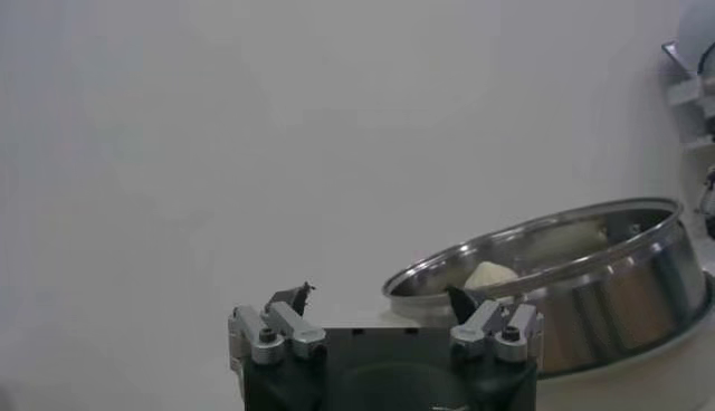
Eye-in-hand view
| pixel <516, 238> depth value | 47.7 cm |
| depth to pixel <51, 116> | 65.8 cm |
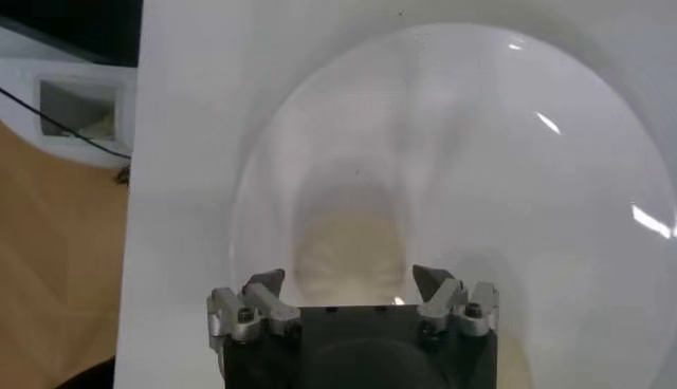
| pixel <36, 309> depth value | 101.2 cm |
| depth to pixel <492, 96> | 26.1 cm |
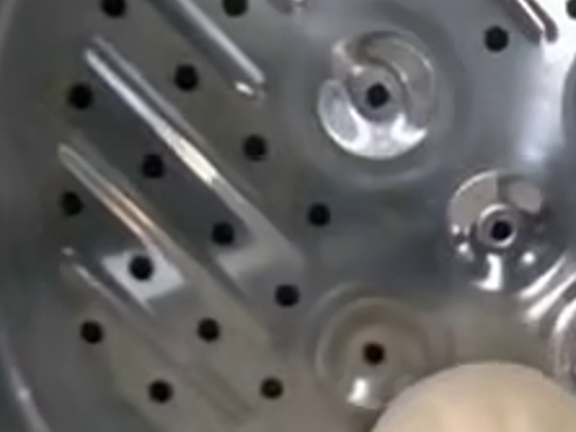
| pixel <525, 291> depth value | 24.0 cm |
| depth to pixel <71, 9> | 23.7 cm |
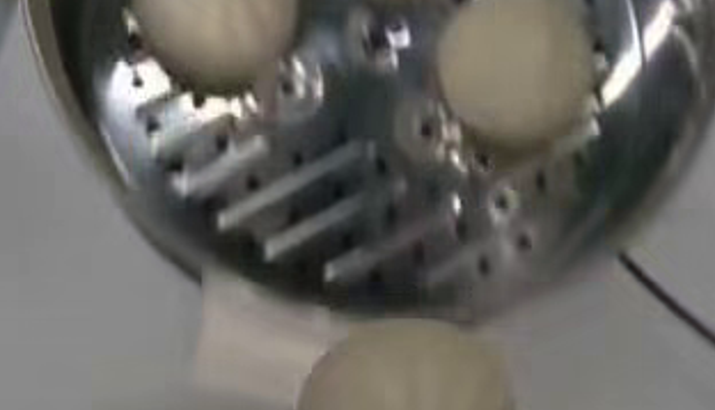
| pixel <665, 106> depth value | 34.2 cm |
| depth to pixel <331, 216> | 36.6 cm |
